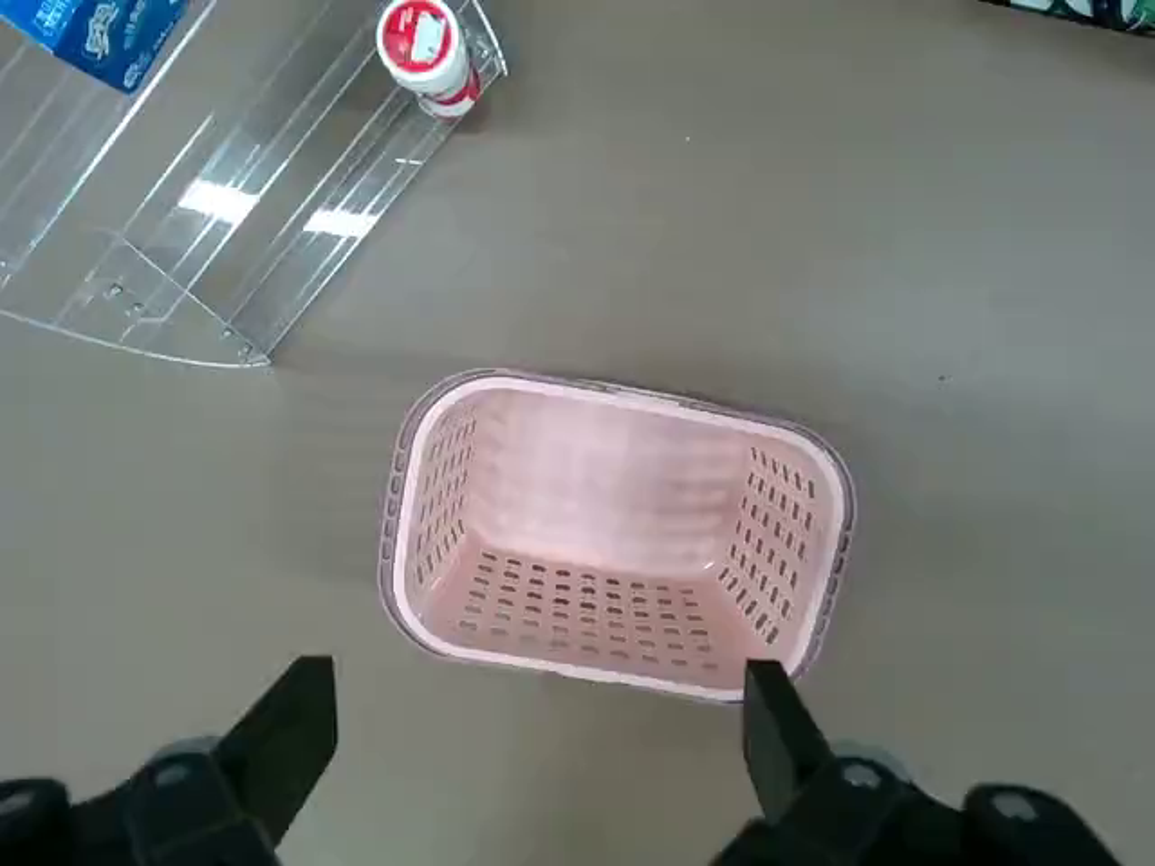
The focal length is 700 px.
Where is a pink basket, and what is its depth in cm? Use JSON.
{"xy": [616, 531], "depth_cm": 62.7}
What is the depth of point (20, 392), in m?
0.598
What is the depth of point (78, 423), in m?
0.604
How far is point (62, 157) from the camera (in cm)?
55.6
